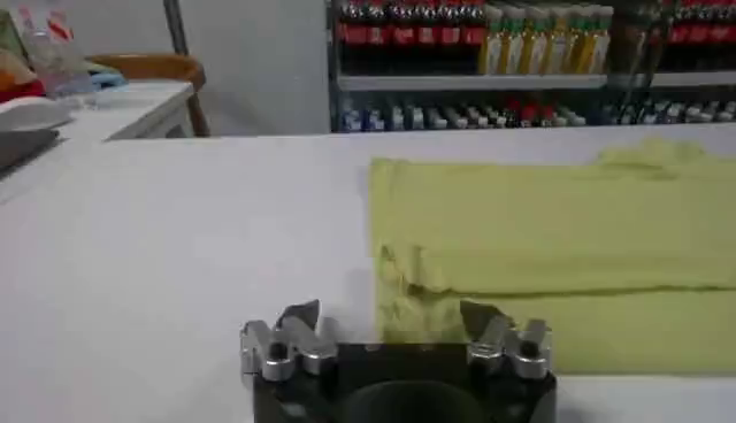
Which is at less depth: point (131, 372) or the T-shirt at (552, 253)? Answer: point (131, 372)
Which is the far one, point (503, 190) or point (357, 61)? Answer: point (357, 61)
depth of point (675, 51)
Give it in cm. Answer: roughly 128.9 cm
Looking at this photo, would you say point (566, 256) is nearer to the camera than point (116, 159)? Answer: yes
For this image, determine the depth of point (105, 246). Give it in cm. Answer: roughly 30.0 cm
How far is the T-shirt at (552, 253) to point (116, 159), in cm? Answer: roughly 48.7 cm
